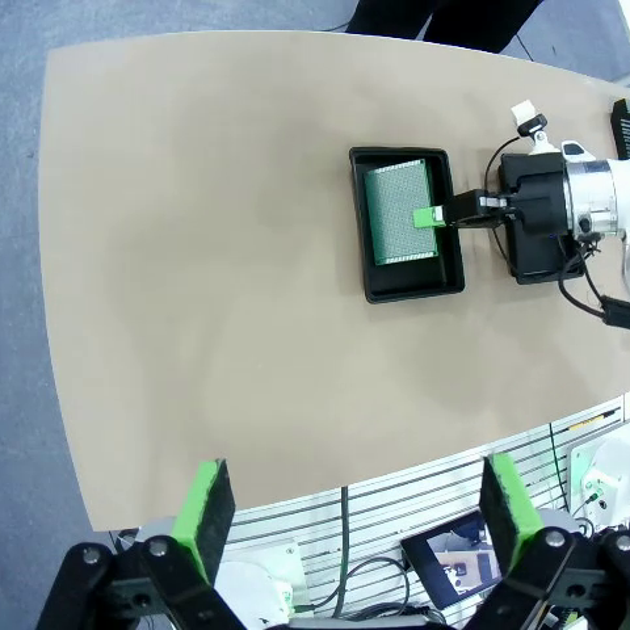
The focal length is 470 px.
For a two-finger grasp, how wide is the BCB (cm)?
~6.9 centimeters
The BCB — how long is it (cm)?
~11.9 centimeters
